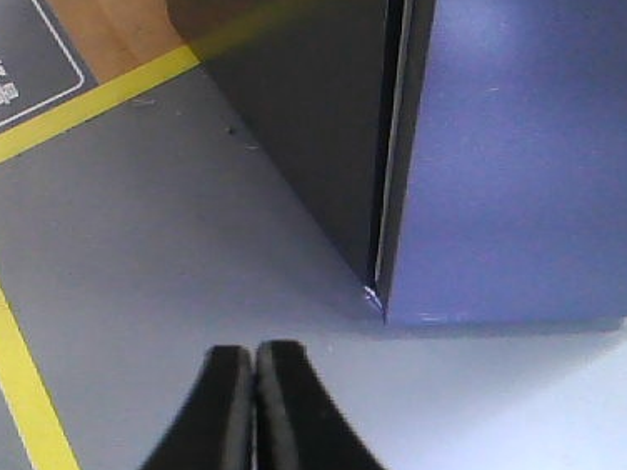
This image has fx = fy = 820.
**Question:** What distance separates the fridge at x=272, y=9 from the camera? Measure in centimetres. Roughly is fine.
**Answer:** 86 cm

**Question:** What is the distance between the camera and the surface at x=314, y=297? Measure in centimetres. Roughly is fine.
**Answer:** 114 cm

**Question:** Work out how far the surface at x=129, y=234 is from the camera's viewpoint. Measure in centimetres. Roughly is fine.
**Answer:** 119 cm

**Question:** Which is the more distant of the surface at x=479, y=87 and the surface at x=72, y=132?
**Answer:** the surface at x=72, y=132

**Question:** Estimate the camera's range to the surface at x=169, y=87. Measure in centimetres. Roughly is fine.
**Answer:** 128 cm

